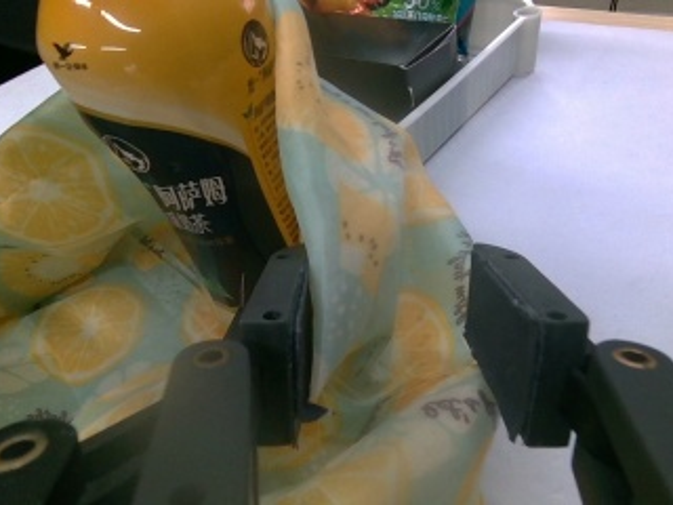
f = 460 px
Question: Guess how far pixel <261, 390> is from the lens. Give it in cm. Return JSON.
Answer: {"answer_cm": 7.4}

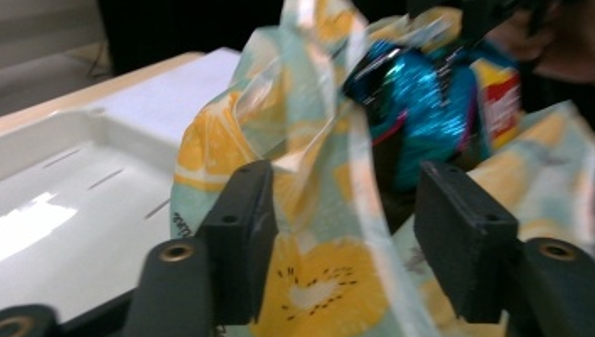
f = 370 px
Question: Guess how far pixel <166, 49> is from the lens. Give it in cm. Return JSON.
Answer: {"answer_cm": 144.7}

